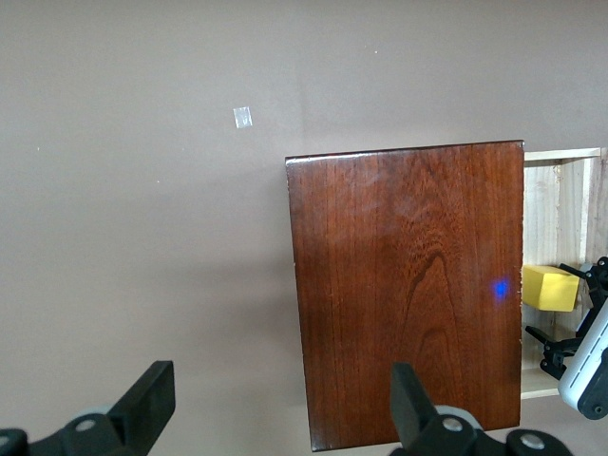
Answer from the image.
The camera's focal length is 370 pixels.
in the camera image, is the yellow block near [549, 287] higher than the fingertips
Yes.
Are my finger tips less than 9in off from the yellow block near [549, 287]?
No.
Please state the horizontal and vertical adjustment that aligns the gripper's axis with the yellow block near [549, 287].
Right: 12.4in and down: 1.3in.
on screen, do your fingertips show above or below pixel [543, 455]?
Above.
